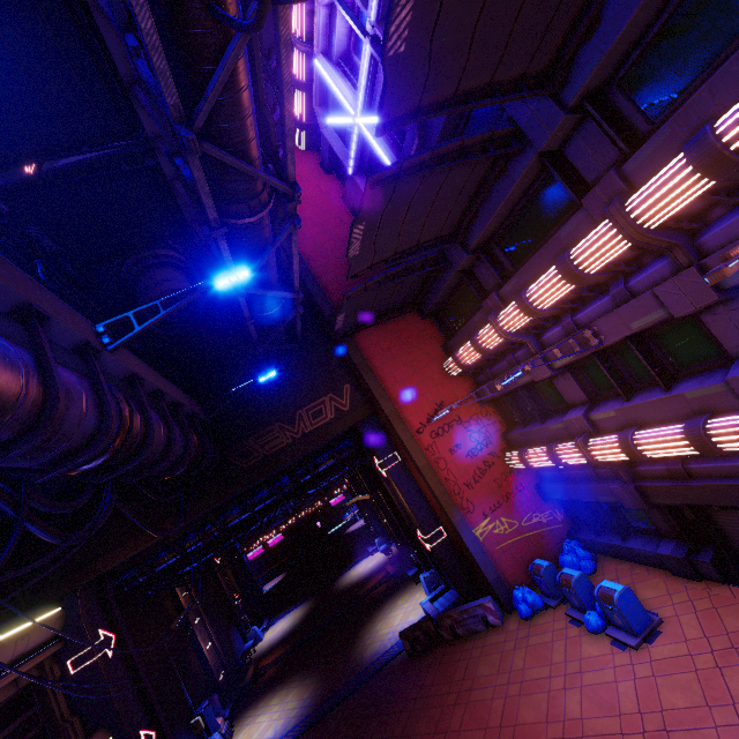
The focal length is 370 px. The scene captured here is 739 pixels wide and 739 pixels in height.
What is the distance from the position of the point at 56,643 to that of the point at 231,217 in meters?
15.9

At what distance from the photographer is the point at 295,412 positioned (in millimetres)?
16875

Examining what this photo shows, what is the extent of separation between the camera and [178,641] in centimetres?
1981

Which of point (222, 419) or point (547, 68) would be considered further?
point (222, 419)

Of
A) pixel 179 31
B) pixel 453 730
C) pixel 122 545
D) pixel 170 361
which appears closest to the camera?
pixel 179 31

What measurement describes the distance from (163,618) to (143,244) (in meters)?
18.9

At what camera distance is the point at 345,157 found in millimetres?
15805

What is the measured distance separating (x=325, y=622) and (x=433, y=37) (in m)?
27.9

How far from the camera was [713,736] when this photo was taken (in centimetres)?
704

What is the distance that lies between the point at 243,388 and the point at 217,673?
699 inches

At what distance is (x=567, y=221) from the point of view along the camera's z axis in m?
9.34

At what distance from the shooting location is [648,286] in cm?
826

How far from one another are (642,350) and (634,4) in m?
6.74

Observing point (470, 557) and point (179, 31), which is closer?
point (179, 31)

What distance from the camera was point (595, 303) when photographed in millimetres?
9633

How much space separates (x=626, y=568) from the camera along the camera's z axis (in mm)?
12570

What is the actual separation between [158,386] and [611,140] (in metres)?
12.1

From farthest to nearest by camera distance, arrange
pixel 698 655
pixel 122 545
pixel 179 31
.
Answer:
1. pixel 122 545
2. pixel 698 655
3. pixel 179 31

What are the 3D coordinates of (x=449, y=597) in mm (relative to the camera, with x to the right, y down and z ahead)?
(3726, 10589, 17156)

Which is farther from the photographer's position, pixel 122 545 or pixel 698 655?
pixel 122 545

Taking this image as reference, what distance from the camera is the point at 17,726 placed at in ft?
37.2

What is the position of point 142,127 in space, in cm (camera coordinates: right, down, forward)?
(-625, -666, 1018)

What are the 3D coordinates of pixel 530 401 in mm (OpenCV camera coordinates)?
(6307, 1243, 14469)
